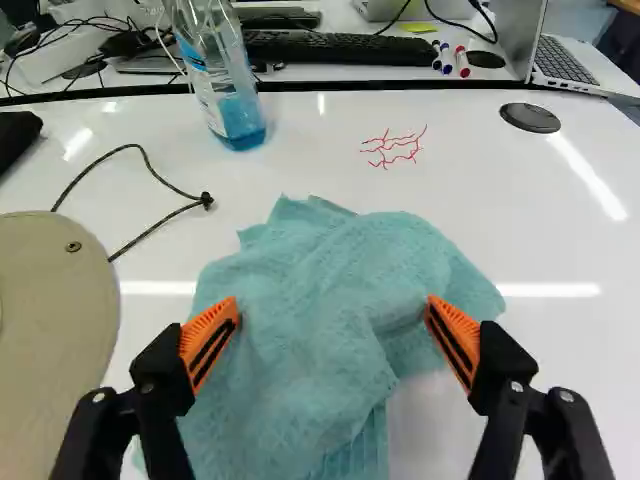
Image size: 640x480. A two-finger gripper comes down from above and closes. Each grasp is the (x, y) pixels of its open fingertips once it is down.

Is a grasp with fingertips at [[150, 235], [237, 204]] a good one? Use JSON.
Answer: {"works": false, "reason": "misses"}

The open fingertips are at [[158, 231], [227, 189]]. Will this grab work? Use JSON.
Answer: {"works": true}

